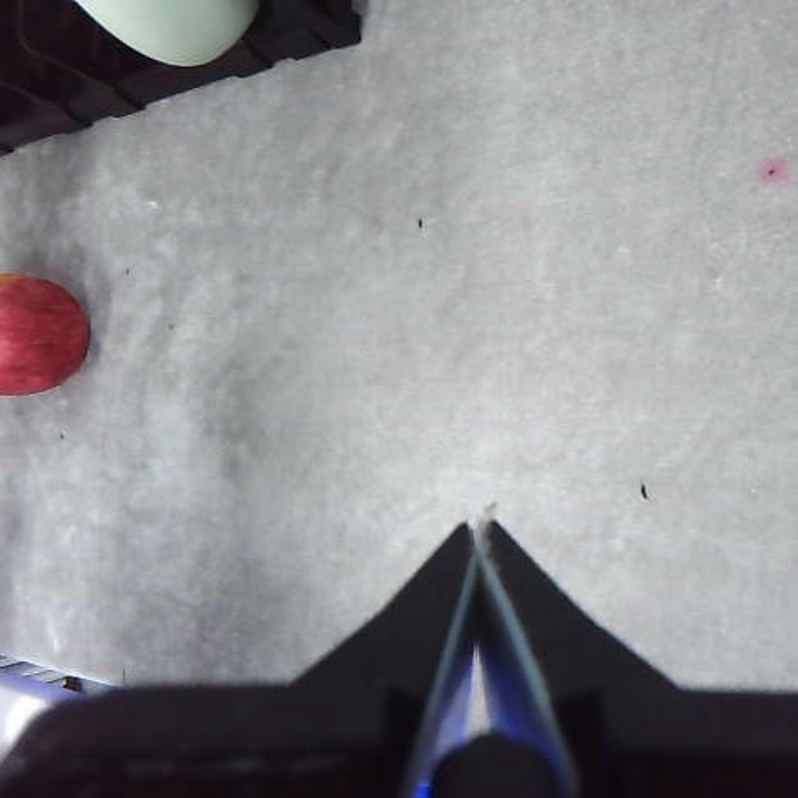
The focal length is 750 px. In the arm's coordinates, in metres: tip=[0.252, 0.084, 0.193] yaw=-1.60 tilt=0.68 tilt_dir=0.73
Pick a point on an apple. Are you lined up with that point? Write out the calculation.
Apple: at (15, 325)
Where the gripper would land if lowered straight down: (707, 508)
Error right in the picture: about -0.376 m
Error up in the picture: about 0.093 m
Picture right, in the arm's axes = (cos(yaw), sin(yaw)) = (cos(-1.60), sin(-1.60)) = (-0.029, -1.000)
Picture up, in the arm's axes = (-sin(yaw), cos(yaw)) = (1.000, -0.029)
Move = error right * picture right + error up * picture up = -0.376 * (-0.029, -1.000) + 0.093 * (1.000, -0.029) = (0.104, 0.373) m
New position = tip + move = (0.252, 0.084) + (0.104, 0.373) = (0.356, 0.457) m
Length of the move = sqrt(0.104^2 + 0.373^2) = 0.387 m
Lined up (within 0.02 m)? 0.387 >= 0.02, so no
